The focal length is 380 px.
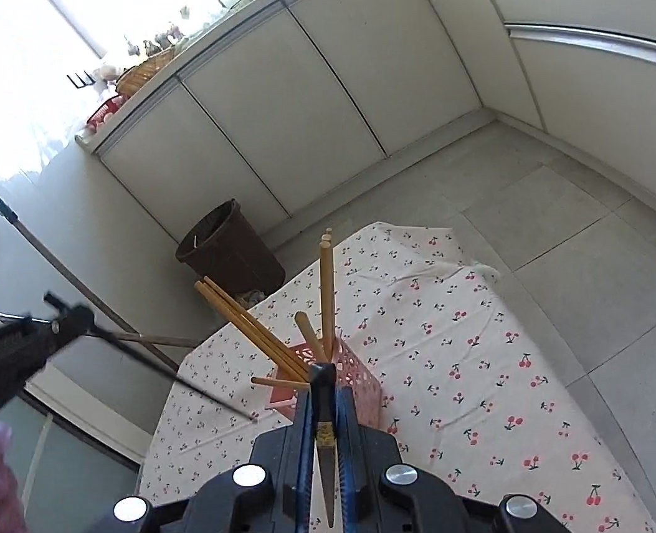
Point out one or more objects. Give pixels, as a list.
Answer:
- pink perforated plastic holder (361, 387)

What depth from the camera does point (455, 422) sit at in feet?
1.092

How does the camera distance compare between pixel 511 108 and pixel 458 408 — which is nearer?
pixel 458 408

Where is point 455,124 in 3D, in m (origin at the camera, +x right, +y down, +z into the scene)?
(0.449, -0.511, 1.252)

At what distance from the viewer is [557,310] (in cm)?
62.6

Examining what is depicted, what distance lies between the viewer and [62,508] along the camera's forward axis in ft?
1.283

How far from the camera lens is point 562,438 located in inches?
10.12

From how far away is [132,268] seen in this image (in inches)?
41.27

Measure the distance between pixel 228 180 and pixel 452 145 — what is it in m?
0.798

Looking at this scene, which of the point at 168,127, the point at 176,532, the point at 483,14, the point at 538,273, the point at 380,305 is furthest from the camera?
the point at 168,127

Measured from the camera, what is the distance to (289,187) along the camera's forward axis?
4.306 ft

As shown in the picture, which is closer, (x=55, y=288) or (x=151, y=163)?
(x=55, y=288)

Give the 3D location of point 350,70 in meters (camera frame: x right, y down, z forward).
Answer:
(0.071, -0.628, 1.111)

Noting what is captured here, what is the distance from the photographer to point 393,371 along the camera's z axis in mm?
423

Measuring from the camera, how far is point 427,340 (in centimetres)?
42.8

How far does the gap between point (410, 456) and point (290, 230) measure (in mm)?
1140

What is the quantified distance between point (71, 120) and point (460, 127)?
139.2cm

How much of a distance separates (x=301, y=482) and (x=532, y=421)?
0.969 feet
